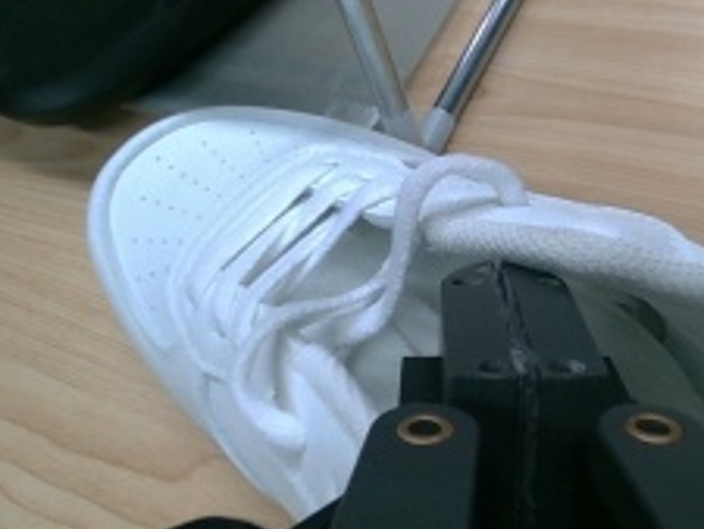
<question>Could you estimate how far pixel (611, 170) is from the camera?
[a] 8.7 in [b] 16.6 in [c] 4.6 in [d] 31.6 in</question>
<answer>a</answer>
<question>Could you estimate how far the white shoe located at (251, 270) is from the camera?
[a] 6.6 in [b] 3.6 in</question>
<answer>a</answer>
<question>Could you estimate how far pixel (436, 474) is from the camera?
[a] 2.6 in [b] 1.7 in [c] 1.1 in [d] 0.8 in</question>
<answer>a</answer>
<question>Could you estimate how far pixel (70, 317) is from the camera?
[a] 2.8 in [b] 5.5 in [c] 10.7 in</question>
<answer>c</answer>
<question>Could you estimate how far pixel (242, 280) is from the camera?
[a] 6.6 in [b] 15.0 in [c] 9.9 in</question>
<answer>a</answer>
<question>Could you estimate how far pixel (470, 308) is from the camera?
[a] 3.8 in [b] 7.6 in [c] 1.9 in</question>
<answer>a</answer>
